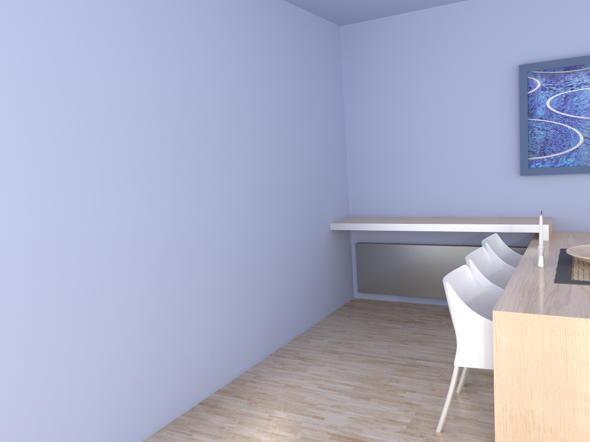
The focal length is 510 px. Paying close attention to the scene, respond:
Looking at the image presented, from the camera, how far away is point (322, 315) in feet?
15.2

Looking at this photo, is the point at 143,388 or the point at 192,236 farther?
the point at 192,236

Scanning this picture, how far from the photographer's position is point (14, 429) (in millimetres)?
2133

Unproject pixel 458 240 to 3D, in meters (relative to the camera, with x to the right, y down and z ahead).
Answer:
(1.49, 0.18, 4.65)

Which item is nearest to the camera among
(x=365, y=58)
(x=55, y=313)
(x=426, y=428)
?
(x=55, y=313)

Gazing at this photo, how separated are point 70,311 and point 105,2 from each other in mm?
1515

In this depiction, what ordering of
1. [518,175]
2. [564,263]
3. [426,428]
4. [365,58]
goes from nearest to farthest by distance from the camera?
[426,428], [564,263], [518,175], [365,58]

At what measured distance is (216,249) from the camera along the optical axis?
3301 mm

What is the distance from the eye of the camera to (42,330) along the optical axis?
225cm

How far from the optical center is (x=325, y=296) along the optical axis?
467 centimetres

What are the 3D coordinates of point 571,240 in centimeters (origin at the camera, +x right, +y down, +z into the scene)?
(207, 14, 382)

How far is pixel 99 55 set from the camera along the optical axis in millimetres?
2500

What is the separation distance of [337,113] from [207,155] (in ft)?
6.64

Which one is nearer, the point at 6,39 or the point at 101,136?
the point at 6,39

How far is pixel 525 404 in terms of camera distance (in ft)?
7.52

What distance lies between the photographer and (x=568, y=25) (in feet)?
13.1

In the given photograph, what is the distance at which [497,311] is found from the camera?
7.54ft

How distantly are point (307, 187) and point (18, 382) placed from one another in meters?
2.74

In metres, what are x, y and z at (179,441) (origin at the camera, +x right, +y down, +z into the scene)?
(-0.62, 1.18, 2.73)

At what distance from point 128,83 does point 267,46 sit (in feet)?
4.76

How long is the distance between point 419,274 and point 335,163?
131 cm

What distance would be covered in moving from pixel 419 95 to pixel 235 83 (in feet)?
6.39

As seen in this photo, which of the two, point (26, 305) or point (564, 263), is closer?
point (26, 305)
